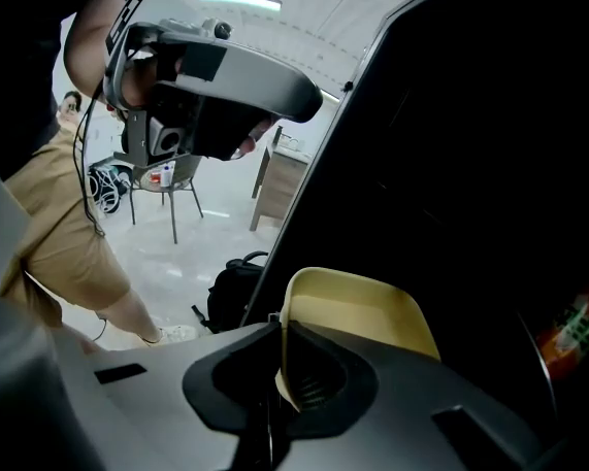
Between the surface at [178, 268] and the surface at [258, 211], which is further from where the shot was taken? Return JSON. -> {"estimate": "surface at [258, 211]"}
Is the pale floor near [158, 258] or is the surface at [159, 287] the farther one from the camera? Return JSON. -> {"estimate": "pale floor near [158, 258]"}
Please report the distance between the lens and the surface at [153, 266]. [centimeters] Return JSON. -> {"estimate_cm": 85}
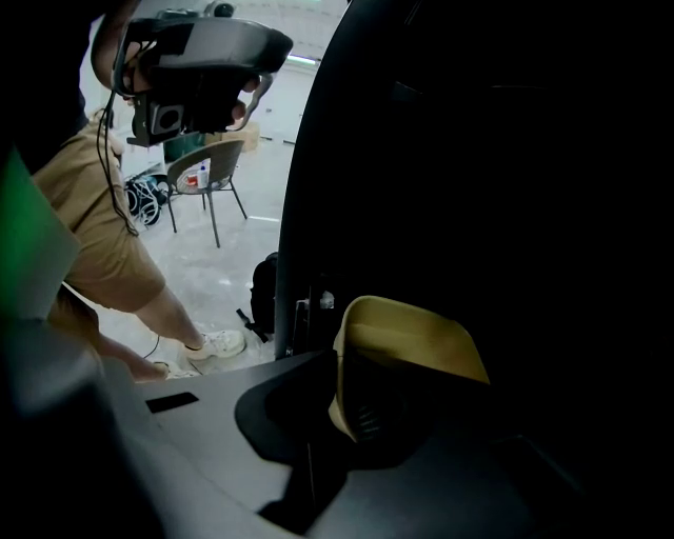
Between the surface at [216, 364] and the surface at [243, 332], which is further from where the shot was taken? Return JSON. -> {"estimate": "surface at [243, 332]"}
Is the surface at [262, 212] or is the surface at [216, 179] the farther one from the camera? Return JSON. -> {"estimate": "surface at [262, 212]"}
Please report the distance between the lens and the surface at [200, 228]. [centimeters] Return JSON. -> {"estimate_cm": 114}
